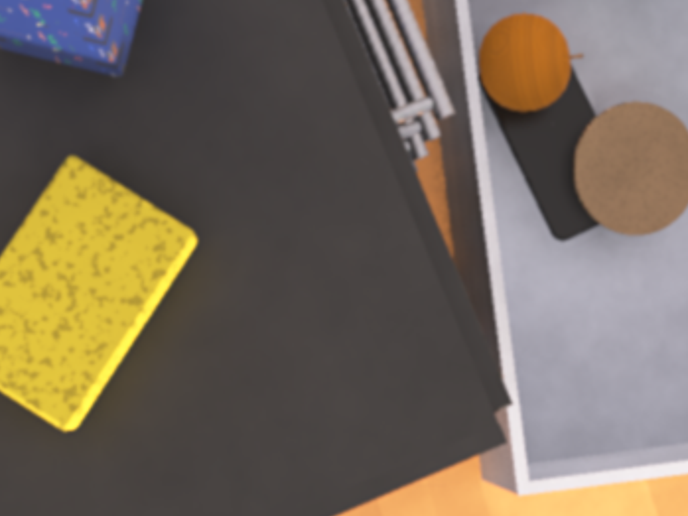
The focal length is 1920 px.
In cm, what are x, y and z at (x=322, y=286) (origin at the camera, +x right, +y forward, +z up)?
(-1.1, 96.4, -1.4)

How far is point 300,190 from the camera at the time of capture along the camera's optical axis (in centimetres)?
96.7

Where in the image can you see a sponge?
(69, 294)

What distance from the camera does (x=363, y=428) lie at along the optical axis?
960 mm

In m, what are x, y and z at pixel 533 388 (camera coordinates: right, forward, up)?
(0.140, 1.424, -0.097)

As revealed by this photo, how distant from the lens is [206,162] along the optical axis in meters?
0.967

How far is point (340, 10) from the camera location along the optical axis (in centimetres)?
98.7

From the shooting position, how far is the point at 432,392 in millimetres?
962

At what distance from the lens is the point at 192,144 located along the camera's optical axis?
0.967 metres

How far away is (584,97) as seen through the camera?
143.3 centimetres

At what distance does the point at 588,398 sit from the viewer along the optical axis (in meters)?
1.425

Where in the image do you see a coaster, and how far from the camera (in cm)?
(635, 168), 142.1 cm
